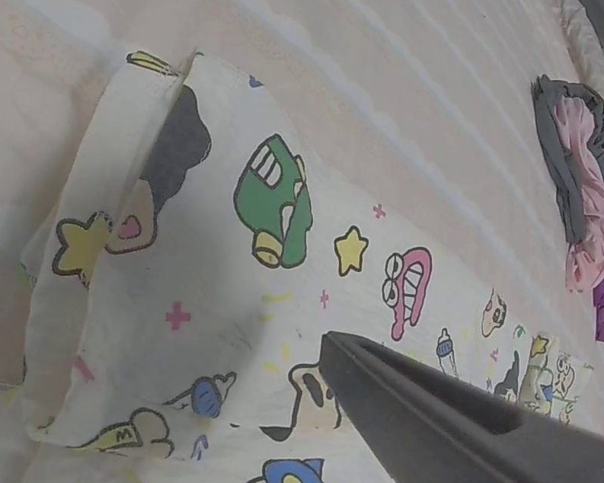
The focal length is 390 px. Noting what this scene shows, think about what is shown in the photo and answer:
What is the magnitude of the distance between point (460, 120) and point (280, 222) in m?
0.244

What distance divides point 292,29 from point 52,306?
0.566 ft

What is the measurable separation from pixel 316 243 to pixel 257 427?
8.0cm

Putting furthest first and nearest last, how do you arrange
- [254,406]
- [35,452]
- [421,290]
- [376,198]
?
[421,290], [376,198], [254,406], [35,452]

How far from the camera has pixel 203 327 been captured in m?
0.123

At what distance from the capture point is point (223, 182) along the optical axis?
5.01 inches

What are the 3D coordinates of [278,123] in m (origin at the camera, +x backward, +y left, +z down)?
(-0.147, 0.007, -0.043)

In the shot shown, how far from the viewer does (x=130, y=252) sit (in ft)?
0.347

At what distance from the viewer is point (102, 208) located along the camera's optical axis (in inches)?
4.15

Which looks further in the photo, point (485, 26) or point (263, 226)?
point (485, 26)

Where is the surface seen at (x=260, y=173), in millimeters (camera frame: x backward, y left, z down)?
(-138, 14, -23)

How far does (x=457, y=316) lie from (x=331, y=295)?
128mm

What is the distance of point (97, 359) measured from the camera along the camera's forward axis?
0.094m

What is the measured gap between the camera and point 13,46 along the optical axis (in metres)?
0.092

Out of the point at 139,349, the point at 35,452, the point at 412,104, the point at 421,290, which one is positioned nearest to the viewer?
the point at 35,452

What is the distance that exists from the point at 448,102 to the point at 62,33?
0.292 metres

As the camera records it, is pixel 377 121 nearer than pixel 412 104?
Yes

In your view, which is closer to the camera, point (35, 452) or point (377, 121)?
point (35, 452)

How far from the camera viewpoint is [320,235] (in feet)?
0.605

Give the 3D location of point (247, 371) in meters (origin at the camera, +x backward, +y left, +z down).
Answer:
(-0.137, 0.016, 0.044)

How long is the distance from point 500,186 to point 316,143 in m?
0.251

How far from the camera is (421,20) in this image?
31.5cm

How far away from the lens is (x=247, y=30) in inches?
6.58
